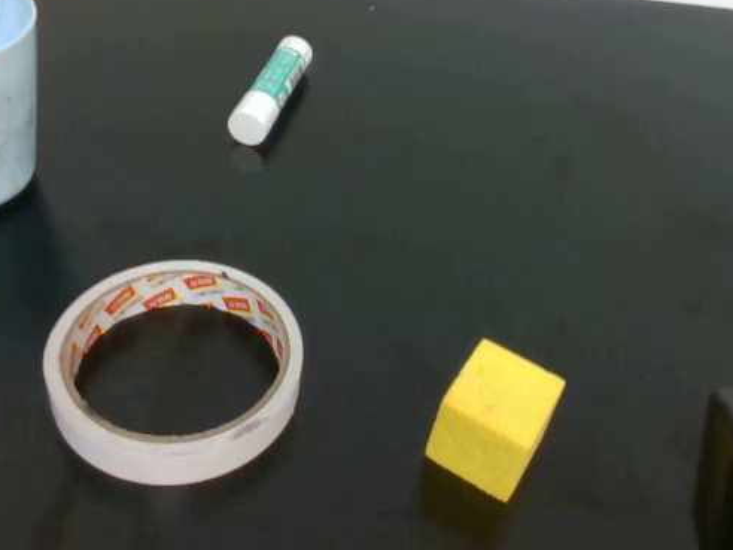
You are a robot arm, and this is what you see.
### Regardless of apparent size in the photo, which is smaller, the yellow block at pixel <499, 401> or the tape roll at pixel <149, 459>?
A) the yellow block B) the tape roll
A

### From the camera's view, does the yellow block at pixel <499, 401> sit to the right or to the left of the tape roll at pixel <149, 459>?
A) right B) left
A

